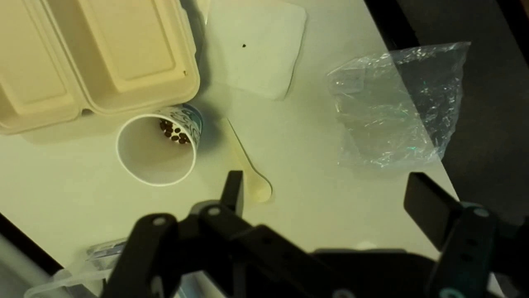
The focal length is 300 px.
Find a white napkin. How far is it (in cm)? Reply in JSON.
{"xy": [256, 27], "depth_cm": 38.9}
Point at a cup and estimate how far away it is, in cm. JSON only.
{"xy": [157, 158], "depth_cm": 39.8}
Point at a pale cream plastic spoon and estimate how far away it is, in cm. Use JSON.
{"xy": [258, 186], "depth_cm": 47.1}
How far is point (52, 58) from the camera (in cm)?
40.3
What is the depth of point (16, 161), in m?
0.473
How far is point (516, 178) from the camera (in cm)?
123.0
